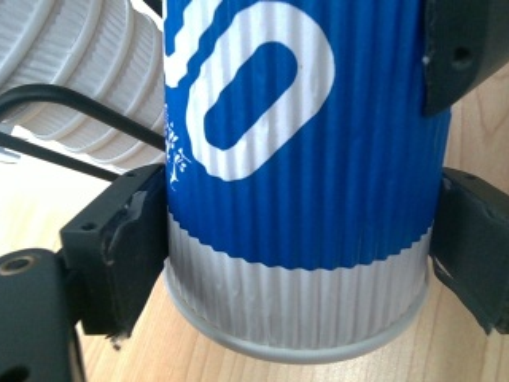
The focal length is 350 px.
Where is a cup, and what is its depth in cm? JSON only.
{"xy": [306, 147], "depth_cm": 5.4}
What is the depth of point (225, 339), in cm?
6.9
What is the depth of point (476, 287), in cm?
6.7
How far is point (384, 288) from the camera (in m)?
0.065
